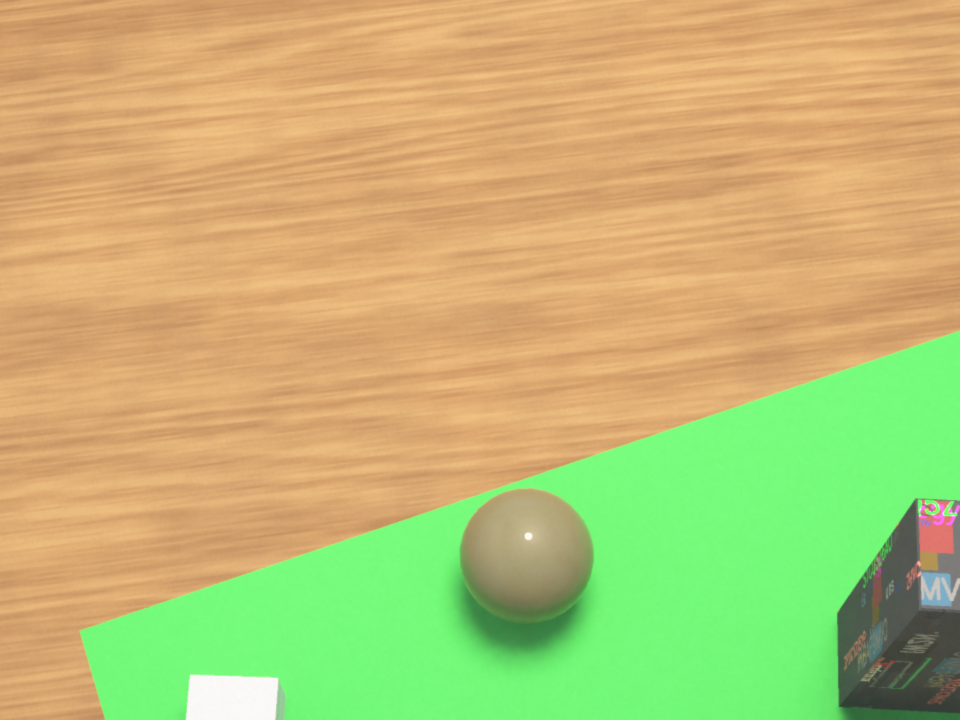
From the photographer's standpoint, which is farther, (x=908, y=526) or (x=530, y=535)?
(x=530, y=535)

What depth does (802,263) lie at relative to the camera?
0.91 meters

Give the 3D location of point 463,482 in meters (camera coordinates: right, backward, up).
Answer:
(-0.007, -0.869, -0.054)

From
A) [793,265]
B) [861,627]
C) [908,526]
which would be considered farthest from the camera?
[793,265]

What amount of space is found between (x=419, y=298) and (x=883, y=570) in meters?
0.26

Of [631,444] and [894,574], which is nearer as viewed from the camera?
[894,574]

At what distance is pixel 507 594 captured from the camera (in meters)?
0.80

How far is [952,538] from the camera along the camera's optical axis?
691 mm

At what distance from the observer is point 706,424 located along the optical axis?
880 millimetres

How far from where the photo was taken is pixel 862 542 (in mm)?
860

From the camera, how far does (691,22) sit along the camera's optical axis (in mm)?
957

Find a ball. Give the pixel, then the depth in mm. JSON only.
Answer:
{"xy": [526, 555], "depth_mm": 799}

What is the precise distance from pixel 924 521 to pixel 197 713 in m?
0.30

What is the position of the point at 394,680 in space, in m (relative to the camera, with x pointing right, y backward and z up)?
(-0.036, -0.836, -0.136)

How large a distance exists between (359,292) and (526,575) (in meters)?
0.17

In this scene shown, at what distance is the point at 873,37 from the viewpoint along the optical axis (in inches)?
37.58

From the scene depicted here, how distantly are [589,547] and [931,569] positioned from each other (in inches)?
6.76

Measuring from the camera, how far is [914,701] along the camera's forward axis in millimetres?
814
